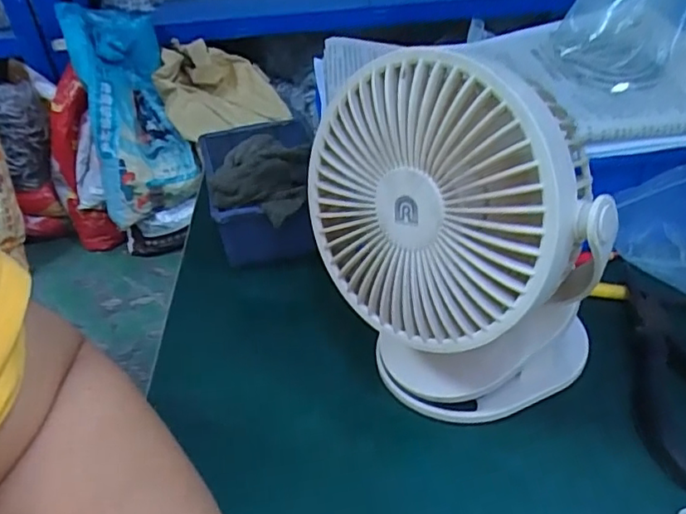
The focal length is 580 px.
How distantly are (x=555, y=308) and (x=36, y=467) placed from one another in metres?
0.237

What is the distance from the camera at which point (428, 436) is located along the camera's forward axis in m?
0.305

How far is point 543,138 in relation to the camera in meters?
0.218

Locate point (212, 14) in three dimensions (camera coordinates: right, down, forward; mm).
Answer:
(-510, -950, 2282)

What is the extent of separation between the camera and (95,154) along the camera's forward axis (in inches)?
74.80

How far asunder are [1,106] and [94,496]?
226.4 cm

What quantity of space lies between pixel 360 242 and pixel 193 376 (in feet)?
0.480

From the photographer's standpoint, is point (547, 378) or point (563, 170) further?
point (547, 378)

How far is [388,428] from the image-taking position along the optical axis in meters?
0.310

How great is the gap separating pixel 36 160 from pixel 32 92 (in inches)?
11.14

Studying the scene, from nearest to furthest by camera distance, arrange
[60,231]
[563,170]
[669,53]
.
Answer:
[563,170] < [669,53] < [60,231]

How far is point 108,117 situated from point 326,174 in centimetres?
174.1

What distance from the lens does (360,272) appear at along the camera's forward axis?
28.5 cm

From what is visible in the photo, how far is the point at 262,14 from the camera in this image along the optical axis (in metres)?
1.968

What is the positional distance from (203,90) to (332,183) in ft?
6.435

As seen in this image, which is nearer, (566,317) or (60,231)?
(566,317)

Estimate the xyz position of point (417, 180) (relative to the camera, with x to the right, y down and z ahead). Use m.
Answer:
(0.032, -0.033, 0.251)

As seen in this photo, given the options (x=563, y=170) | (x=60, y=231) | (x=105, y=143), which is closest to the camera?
(x=563, y=170)

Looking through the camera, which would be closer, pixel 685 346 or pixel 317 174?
pixel 317 174

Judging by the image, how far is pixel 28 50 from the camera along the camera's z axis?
2.289 meters

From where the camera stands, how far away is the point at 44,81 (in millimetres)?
2268

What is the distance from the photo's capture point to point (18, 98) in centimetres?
212.3

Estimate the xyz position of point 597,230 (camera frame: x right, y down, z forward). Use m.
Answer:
(0.096, -0.010, 0.219)
